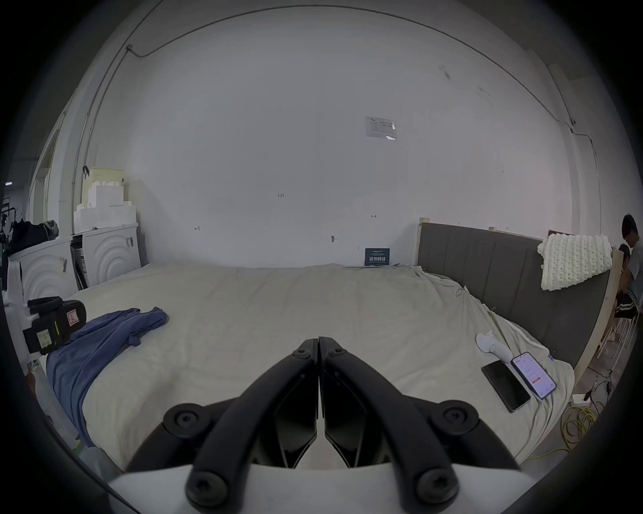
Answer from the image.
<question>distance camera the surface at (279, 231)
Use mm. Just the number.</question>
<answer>1217</answer>
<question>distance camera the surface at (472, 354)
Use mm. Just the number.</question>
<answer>353</answer>
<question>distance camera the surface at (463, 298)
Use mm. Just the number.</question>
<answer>613</answer>
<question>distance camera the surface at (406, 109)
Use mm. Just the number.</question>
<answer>1040</answer>
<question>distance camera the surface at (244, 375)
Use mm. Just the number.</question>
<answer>341</answer>
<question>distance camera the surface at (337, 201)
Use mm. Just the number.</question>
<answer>1189</answer>
